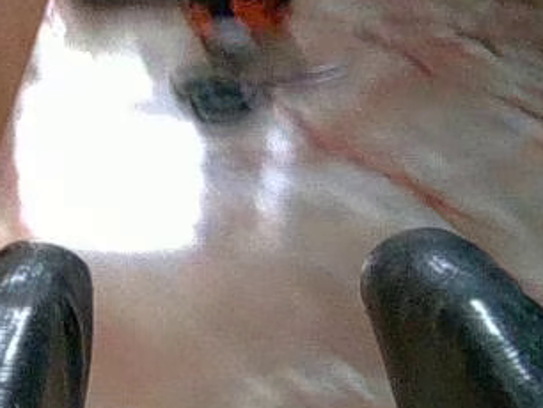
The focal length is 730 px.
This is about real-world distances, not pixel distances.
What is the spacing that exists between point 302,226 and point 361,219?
3.7 cm

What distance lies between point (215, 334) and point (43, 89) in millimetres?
238

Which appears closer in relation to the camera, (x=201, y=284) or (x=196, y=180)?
(x=201, y=284)

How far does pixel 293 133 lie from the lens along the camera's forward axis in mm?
486

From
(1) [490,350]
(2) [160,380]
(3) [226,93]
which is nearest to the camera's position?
(1) [490,350]

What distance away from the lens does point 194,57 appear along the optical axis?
0.550 metres

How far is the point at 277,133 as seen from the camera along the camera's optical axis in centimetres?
48.3

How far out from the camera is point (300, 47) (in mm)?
589

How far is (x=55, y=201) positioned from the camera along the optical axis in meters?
0.398

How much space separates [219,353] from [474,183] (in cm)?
21.8

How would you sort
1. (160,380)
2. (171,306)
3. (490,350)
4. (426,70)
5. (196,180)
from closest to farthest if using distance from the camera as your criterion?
(490,350), (160,380), (171,306), (196,180), (426,70)

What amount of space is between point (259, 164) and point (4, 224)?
0.533 ft

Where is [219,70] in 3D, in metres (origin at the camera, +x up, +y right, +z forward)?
(0.100, -0.040, 0.538)

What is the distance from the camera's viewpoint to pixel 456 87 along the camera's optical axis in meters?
0.565

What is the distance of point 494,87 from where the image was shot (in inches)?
22.52

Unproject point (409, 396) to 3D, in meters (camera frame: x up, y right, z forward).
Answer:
(-0.025, 0.018, 0.096)

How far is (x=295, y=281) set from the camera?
0.382 m

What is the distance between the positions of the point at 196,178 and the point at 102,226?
72 millimetres

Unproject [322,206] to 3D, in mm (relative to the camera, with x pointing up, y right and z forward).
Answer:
(-2, 29, 432)

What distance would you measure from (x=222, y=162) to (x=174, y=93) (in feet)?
0.270

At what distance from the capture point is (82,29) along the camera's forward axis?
0.562m

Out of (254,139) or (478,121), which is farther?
(478,121)
